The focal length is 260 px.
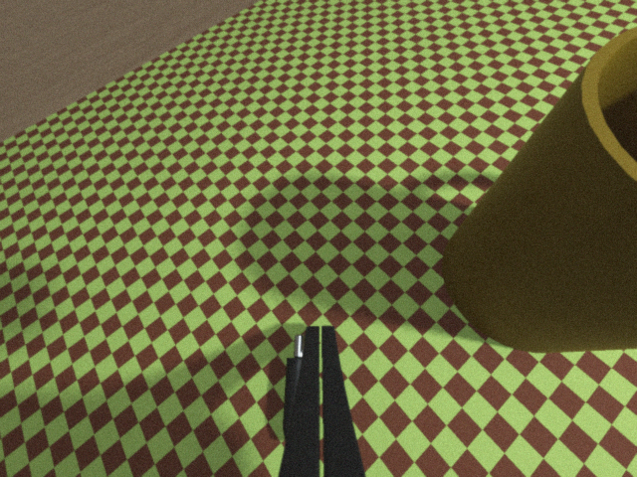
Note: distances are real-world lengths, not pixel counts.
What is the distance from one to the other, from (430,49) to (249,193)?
8.08 inches

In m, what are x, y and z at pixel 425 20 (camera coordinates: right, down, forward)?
(0.102, -0.209, 0.249)

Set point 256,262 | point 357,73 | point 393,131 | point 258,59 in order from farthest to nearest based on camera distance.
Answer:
1. point 258,59
2. point 357,73
3. point 393,131
4. point 256,262

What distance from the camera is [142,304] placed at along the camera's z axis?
0.158m

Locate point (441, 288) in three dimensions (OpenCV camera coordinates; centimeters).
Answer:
(6.7, 2.7, 14.1)

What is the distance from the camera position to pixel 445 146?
182mm

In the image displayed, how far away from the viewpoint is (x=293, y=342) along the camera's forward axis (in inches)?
5.44

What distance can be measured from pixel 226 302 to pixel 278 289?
1.23 inches

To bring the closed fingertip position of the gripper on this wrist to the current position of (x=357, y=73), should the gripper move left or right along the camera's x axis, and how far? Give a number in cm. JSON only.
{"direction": "right", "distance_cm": 3.3}

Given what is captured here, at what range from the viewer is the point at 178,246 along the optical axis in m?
0.172

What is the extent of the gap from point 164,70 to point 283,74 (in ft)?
0.422

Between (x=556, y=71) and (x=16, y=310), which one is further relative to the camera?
(x=556, y=71)

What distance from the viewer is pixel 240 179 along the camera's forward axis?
0.191 metres

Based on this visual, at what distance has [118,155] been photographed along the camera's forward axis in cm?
21.8

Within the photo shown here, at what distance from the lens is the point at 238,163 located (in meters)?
0.198

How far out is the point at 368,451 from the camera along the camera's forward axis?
0.115 metres

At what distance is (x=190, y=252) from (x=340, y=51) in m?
0.225

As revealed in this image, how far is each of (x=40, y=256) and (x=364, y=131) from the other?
24.8 centimetres

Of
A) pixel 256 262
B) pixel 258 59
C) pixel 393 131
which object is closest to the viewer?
pixel 256 262

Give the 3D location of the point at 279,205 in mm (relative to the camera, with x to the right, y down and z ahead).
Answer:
(-27, -23, 177)

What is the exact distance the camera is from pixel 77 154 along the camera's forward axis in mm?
225

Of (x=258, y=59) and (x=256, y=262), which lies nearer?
(x=256, y=262)

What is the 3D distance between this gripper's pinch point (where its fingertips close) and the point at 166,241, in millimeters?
121

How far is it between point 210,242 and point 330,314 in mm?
91

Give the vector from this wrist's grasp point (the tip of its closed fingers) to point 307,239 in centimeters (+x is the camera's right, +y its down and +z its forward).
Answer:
(-0.8, -4.4, 3.6)
